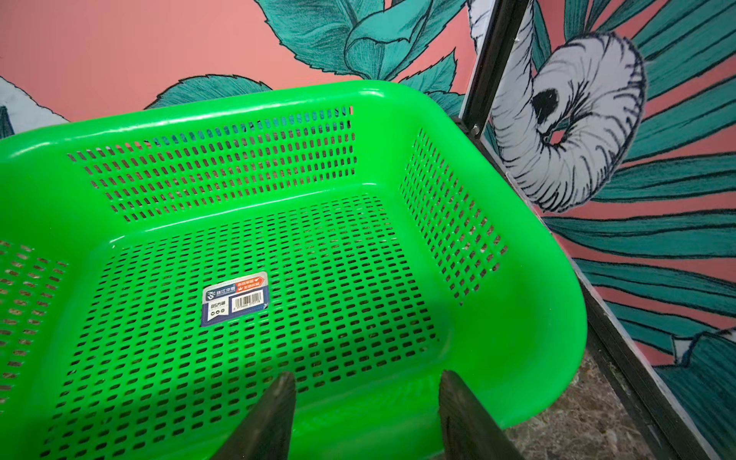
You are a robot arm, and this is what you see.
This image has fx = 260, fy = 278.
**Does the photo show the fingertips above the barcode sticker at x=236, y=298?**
No.

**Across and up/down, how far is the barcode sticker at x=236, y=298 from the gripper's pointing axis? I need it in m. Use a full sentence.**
In the gripper's own frame, pointing the fingers straight at the barcode sticker at x=236, y=298 calls for a shift of 0.108 meters to the left and 0.051 meters down.

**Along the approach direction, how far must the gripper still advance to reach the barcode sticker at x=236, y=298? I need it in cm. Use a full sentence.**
Along the gripper's pointing direction, the barcode sticker at x=236, y=298 lies ahead of the fingertips by 10.7 centimeters.

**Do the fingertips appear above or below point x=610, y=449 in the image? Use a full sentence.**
The fingertips appear above point x=610, y=449 in the image.

